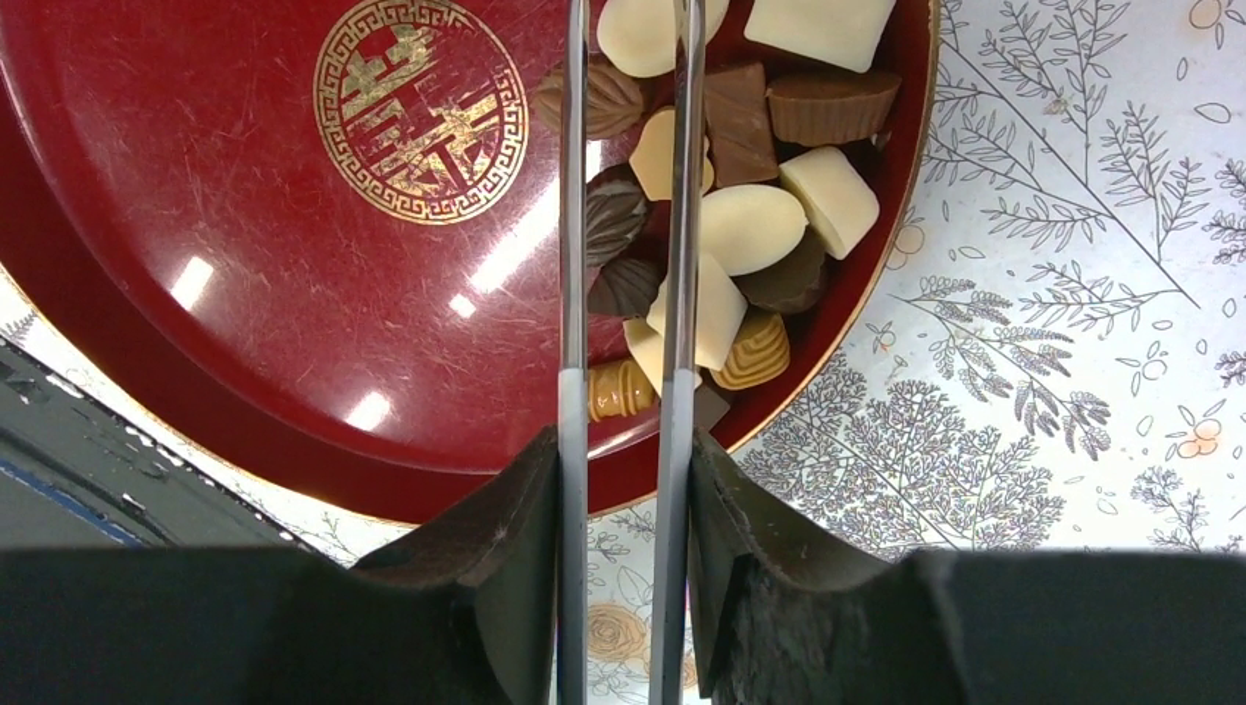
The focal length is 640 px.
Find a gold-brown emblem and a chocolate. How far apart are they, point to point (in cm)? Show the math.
Gold-brown emblem: pixel (422, 103), depth ~ 20.1 cm
Chocolate: pixel (738, 116), depth ~ 18.3 cm
Difference in the image plane ~ 9.8 cm
Depth difference = 20.1 - 18.3 = 1.8 cm
Distance = sqrt(difference in the image plane**2 + depth difference**2) = sqrt(9.8**2 + 1.8**2) = 10.0 cm
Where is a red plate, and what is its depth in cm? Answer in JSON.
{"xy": [278, 194], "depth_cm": 21.8}
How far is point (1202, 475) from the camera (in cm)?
24.6
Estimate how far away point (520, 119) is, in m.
0.201
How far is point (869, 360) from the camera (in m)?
0.235
